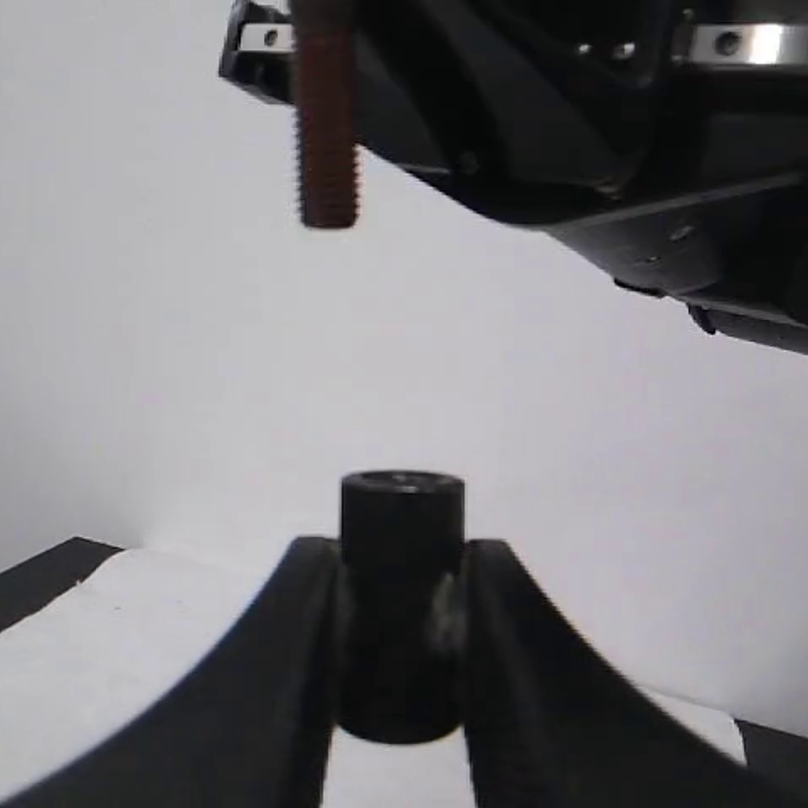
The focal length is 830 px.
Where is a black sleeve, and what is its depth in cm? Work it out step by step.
Position in the image: (403, 510)
Opposite edges: (402, 470), (402, 743)
Apparent size = 743 − 470 = 273 px
True size ≈ 3.3 cm
Depth = focal length × true size / apparent size = 830 × 3.3 / 273 = 10.0 cm
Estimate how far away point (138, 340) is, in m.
0.79
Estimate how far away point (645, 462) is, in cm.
70.1
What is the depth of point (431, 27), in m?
0.13
